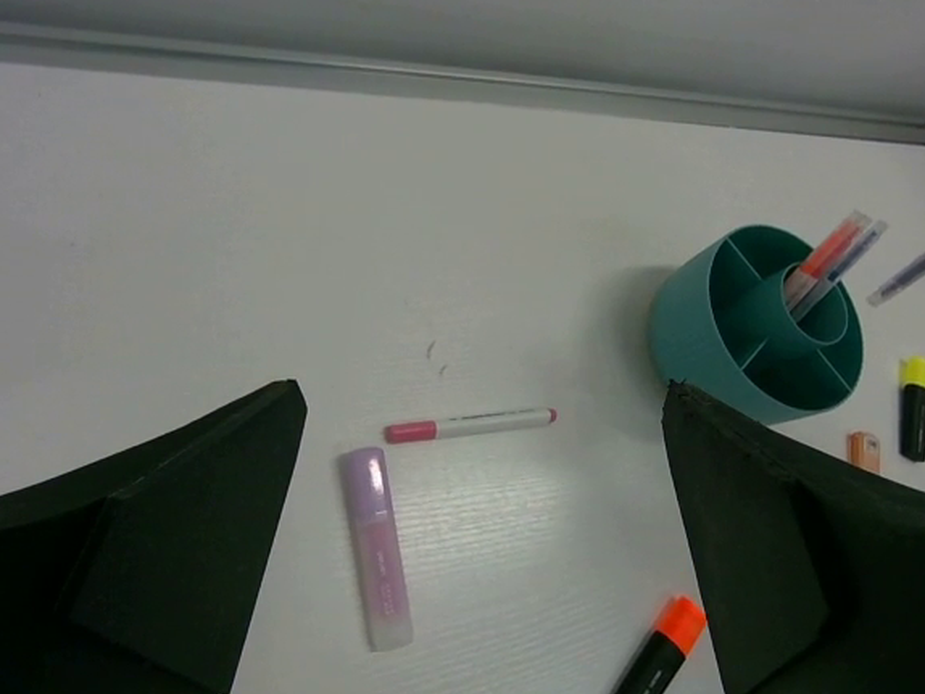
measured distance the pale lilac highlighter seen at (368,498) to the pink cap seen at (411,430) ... 5.2 cm
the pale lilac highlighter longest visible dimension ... 11.8 cm
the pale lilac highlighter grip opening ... 2.5 cm
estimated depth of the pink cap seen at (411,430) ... 41.7 cm
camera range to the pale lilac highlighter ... 38.7 cm
